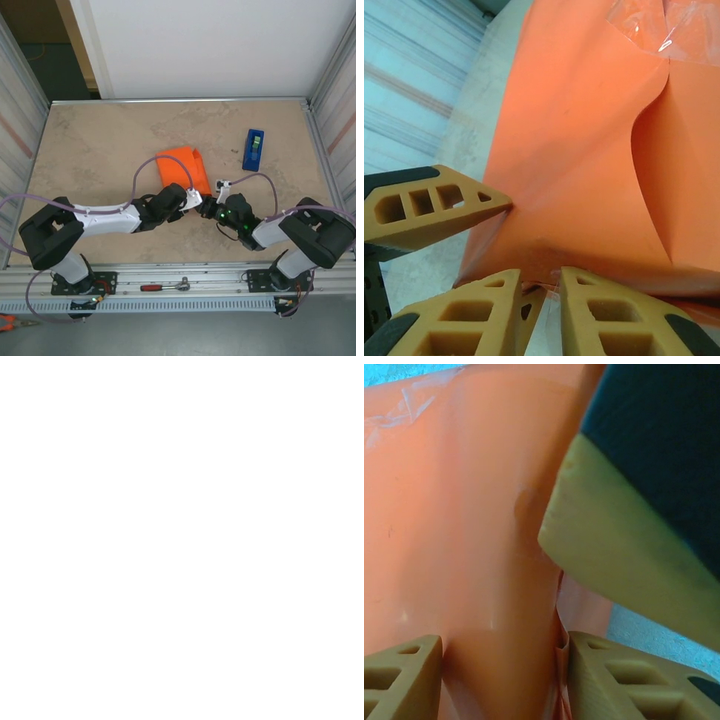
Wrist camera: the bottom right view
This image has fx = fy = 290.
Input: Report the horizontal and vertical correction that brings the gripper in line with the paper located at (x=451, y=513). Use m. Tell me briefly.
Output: Just 0.017 m left and 0.038 m up.
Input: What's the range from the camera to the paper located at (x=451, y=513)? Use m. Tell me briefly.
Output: It's about 0.095 m away.
